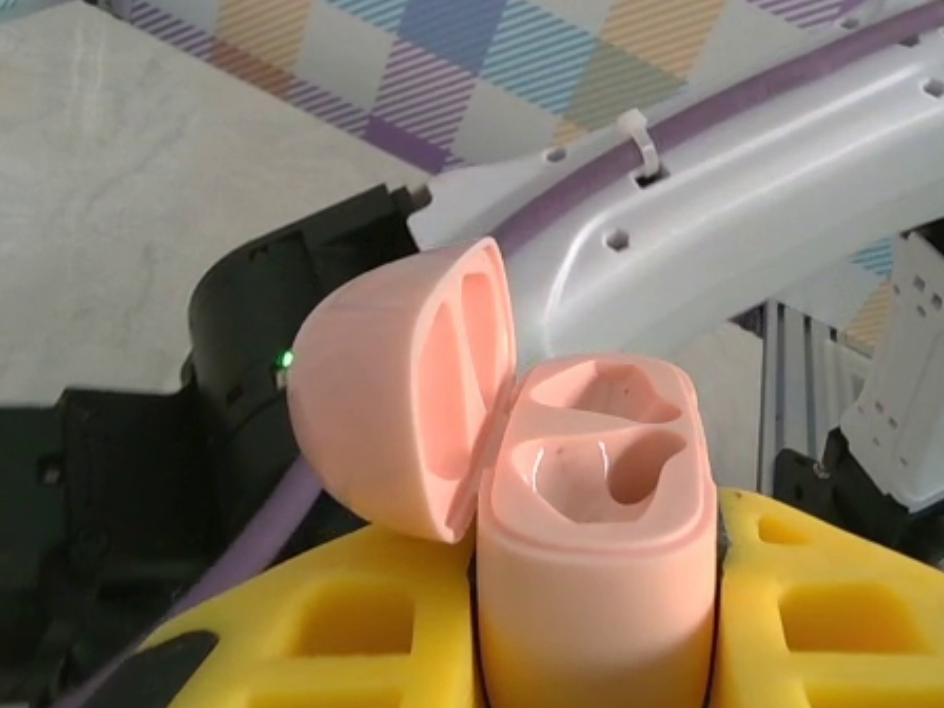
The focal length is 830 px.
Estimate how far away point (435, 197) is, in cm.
21.0
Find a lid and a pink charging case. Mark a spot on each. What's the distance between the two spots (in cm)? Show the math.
Lid: at (401, 382), depth ≈ 6.4 cm
Pink charging case: at (584, 473), depth ≈ 7.4 cm
Offset across the image ≈ 1.7 cm
Depth offset = 7.4 − 6.4 = 1.0 cm
Total distance = √(offset across the image² + depth offset²) = √(1.7² + 1.0²) = 2.0 cm
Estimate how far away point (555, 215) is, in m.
0.196
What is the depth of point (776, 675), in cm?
5.6
